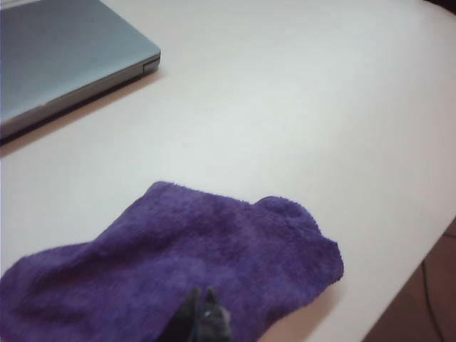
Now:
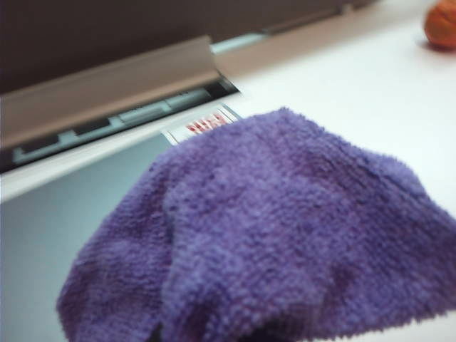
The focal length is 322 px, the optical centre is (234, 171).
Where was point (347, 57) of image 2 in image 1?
out of view
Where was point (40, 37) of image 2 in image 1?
out of view
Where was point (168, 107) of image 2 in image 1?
out of view
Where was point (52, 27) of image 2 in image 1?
out of view
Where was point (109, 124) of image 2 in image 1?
out of view
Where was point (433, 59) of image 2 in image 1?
out of view
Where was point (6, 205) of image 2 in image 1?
out of view
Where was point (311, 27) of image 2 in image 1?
out of view
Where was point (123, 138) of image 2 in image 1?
out of view
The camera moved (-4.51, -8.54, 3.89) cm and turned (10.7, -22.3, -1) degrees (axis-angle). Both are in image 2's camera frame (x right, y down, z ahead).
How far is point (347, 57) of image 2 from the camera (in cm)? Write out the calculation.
Same point in image 1: out of view, so can't triangulate
Depth by eye ≈ 56.9 cm
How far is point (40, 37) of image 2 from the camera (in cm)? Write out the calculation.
Same point in image 1: out of view, so can't triangulate
Depth by eye ≈ 45.5 cm
